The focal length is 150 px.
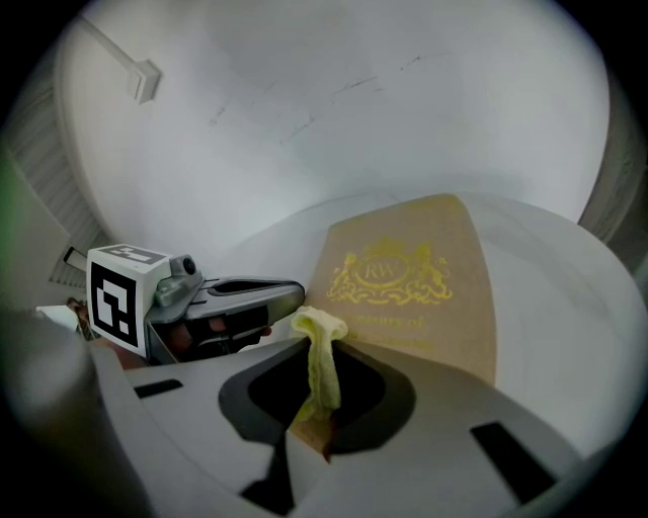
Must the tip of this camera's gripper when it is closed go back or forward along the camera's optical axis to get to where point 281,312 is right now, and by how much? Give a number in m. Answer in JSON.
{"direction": "forward", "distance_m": 0.028}

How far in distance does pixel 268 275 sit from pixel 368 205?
0.244m

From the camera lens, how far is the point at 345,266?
14.7 centimetres

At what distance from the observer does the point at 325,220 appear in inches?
12.13

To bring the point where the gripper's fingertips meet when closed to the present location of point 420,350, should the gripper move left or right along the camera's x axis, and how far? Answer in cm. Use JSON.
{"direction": "right", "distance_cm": 6.5}

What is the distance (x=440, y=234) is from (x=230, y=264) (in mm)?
639

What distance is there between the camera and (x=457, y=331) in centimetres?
6.7

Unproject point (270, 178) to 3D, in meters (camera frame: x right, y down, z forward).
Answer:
(-0.128, -0.206, 0.343)

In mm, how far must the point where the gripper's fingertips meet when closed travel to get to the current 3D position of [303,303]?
50

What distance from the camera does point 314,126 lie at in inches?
9.23

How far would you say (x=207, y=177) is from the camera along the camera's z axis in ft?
1.169

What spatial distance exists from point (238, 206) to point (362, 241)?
0.449 metres

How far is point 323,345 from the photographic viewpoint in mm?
92

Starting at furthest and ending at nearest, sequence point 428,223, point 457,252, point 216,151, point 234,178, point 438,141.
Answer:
point 234,178 → point 216,151 → point 438,141 → point 428,223 → point 457,252

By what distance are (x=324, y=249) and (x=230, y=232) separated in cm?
53.5

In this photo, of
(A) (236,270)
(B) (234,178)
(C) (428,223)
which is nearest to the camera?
(C) (428,223)

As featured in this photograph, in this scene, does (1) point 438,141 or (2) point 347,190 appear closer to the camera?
(1) point 438,141

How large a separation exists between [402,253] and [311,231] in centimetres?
22.5

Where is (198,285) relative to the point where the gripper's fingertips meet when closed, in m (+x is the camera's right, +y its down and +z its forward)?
(-0.120, -0.028, 0.024)

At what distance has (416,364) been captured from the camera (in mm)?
60

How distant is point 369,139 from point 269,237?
1.154 feet

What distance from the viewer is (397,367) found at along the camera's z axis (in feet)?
0.197

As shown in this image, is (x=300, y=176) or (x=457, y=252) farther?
(x=300, y=176)

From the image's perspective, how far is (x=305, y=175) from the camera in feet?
1.060

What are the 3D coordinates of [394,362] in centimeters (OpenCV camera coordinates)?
(3.6, 5.1, 6.4)

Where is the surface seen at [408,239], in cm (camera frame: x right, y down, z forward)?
(7.3, -1.9, 12.0)
